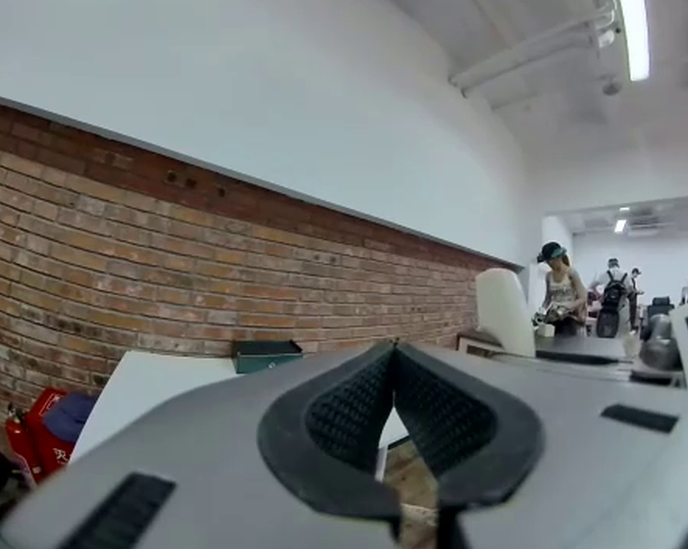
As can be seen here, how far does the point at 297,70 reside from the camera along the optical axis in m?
0.803

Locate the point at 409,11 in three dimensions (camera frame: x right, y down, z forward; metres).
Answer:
(0.414, -2.104, 1.111)

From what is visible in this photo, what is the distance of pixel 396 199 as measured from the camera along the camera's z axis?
3.792 feet

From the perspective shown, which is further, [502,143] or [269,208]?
[502,143]

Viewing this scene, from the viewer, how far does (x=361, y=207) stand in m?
1.042

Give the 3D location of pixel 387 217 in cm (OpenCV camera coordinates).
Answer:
(21.2, -28.0, 112.5)

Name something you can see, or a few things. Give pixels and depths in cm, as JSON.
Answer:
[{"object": "handset", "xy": [505, 310], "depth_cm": 15.5}]

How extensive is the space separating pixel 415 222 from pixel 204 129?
1078mm

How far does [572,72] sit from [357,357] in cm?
305.6

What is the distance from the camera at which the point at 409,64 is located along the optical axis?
3.794 ft

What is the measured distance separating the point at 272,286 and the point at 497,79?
2.351 meters

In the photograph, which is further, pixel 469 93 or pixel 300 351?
pixel 469 93

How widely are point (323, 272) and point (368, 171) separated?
0.530m

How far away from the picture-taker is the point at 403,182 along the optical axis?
3.851 ft

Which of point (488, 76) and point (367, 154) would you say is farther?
point (488, 76)

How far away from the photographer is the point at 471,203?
1581 mm

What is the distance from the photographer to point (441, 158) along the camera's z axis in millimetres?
1359

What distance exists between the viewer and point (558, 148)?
81.18 inches
